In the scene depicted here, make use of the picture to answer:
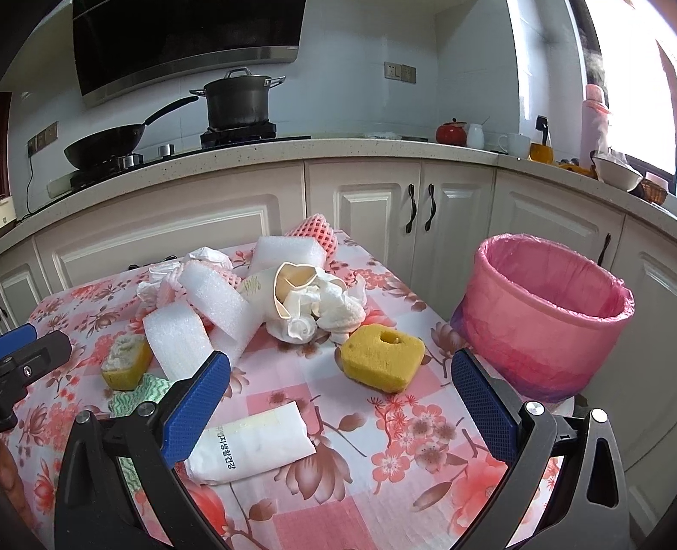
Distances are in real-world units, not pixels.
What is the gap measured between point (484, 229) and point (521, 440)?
853 millimetres

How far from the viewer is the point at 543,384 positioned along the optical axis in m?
0.209

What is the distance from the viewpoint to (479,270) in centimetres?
27.7

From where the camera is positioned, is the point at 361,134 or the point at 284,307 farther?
the point at 361,134

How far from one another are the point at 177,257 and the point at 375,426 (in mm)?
518

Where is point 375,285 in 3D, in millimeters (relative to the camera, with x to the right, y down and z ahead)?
(52, 15, 367)

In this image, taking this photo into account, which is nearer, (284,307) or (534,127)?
(284,307)

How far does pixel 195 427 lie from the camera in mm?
73

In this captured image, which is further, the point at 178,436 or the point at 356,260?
the point at 356,260

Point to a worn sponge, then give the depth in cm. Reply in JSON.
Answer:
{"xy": [126, 361], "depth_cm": 19.2}

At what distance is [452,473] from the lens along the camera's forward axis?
138mm

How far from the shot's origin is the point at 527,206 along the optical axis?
60.1cm

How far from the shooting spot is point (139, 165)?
0.403 metres

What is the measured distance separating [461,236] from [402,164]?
31.9 centimetres

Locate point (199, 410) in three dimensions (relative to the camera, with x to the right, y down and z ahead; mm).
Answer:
(-51, 50, 78)

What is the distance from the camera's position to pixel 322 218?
374 millimetres

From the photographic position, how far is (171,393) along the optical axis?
0.073 m

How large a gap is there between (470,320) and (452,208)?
49.3cm
